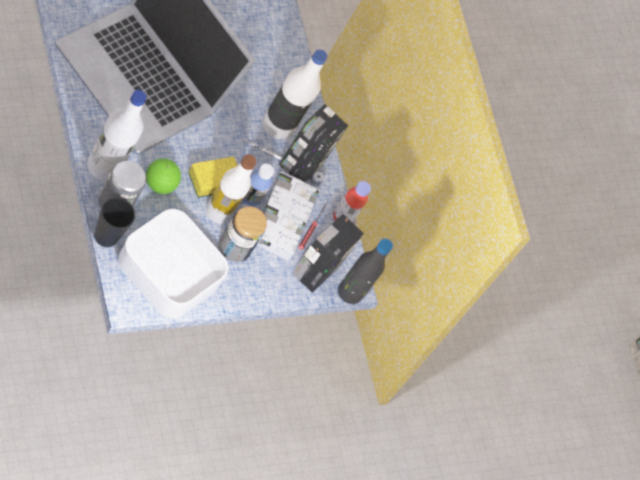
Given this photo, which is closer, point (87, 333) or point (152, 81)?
point (152, 81)

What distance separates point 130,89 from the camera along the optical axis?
510.8 centimetres

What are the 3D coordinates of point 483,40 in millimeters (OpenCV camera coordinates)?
(439, -536, 6274)

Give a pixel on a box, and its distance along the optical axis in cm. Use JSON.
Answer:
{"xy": [327, 253], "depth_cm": 490.3}

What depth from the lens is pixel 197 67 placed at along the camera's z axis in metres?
5.131

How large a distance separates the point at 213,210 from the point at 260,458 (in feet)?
2.513

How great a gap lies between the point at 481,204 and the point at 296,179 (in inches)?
16.03

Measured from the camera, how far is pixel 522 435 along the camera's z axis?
18.894 ft

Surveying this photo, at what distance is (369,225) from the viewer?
18.508 feet

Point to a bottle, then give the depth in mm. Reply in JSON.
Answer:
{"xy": [231, 191], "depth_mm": 4922}

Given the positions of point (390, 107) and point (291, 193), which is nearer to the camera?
point (291, 193)

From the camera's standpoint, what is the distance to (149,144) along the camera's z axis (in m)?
5.060

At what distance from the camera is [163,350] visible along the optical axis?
5.553 m

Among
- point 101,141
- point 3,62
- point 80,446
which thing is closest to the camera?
point 101,141

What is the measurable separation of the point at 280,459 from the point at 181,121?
903mm

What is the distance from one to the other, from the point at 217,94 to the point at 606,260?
1413 millimetres

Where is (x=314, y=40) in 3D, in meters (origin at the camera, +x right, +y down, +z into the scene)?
(-0.014, -0.521, 6.098)

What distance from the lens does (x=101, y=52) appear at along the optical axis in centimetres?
512.7

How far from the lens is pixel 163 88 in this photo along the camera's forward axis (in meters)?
5.135
